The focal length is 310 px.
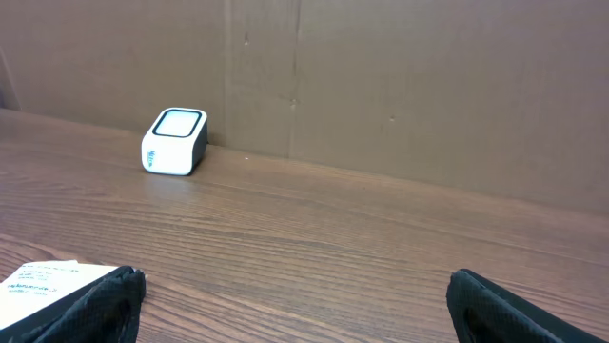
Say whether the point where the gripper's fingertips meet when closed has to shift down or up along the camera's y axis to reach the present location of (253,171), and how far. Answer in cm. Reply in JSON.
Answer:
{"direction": "up", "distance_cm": 3.2}

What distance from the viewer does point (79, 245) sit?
14.46 inches

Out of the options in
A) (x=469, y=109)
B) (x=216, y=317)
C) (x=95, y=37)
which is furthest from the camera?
(x=95, y=37)

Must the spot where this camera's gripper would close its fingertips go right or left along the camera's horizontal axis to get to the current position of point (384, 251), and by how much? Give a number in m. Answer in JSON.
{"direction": "right", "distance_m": 0.111}

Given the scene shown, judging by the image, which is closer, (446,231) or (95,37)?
(446,231)

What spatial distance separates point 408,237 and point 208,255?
276 mm

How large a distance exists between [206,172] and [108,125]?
372mm

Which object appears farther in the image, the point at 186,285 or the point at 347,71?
the point at 347,71

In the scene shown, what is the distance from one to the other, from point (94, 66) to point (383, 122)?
0.658 m

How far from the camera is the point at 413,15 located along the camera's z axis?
20.18 inches

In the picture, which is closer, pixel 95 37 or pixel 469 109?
pixel 469 109

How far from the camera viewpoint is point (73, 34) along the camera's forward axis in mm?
684

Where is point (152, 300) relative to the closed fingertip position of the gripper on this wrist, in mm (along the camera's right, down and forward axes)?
(-149, 96, 212)

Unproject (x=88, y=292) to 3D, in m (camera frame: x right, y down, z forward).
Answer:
(-0.049, 0.028, 0.070)

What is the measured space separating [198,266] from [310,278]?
13.0 centimetres

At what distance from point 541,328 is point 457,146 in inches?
22.70

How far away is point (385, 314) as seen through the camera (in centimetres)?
31.8

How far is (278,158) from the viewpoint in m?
0.664

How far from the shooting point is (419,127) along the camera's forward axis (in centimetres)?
58.1

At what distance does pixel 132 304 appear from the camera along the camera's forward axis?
8.7cm

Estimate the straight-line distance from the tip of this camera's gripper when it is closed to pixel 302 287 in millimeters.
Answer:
263

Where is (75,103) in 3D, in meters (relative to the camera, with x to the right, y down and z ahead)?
(-0.558, -0.165, 0.754)

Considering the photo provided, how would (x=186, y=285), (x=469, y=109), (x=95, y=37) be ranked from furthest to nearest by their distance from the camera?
(x=95, y=37) > (x=469, y=109) > (x=186, y=285)

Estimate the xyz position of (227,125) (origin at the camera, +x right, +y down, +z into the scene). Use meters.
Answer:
(-0.161, -0.098, 0.674)

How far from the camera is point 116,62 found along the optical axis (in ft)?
2.240

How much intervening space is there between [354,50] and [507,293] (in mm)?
542

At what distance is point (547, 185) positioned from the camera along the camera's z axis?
0.569m
